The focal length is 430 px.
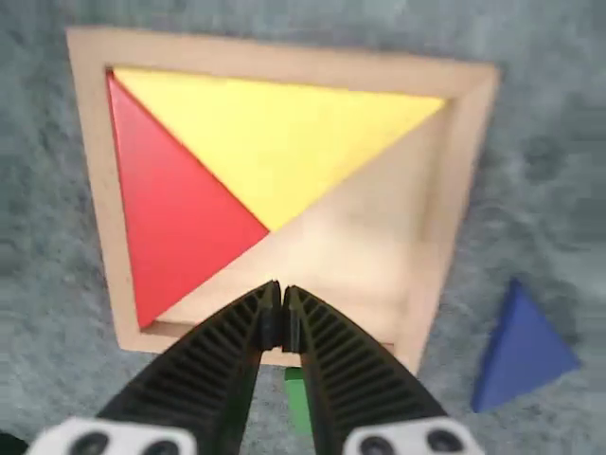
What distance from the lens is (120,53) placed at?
0.130 metres

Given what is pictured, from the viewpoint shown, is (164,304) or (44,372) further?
(44,372)

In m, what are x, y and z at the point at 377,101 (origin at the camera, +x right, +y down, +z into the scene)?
(0.020, -0.039, 0.133)

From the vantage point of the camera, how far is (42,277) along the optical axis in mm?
171

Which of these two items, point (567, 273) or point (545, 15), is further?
point (567, 273)

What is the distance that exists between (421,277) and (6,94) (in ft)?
0.519

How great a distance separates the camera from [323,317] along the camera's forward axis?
0.109 meters

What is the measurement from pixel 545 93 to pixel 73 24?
147 millimetres

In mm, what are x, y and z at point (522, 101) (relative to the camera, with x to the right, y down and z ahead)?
(67, -40, 137)

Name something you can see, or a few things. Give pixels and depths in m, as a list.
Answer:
- red triangle (175,218): 0.154 m
- dark blue triangle (516,346): 0.170 m
- yellow triangle (276,133): 0.139 m

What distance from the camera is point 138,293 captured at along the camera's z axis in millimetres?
169

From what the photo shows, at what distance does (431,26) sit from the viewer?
12.8cm

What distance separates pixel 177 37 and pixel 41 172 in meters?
0.070

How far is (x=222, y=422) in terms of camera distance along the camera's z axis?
0.080m

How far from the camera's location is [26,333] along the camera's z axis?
0.185 metres

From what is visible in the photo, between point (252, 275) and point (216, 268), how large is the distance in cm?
1.4

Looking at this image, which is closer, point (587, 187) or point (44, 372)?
point (587, 187)

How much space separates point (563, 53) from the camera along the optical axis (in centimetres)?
13.0
